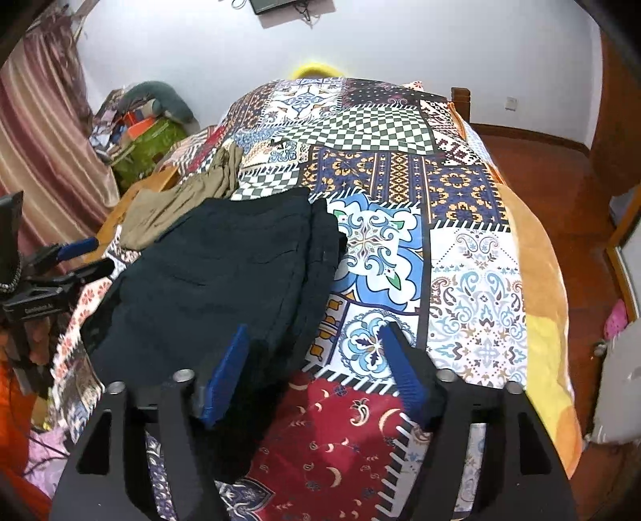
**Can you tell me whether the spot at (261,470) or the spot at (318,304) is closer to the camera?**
The spot at (261,470).

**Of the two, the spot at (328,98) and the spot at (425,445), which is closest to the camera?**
The spot at (425,445).

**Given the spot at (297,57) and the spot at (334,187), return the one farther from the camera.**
The spot at (297,57).

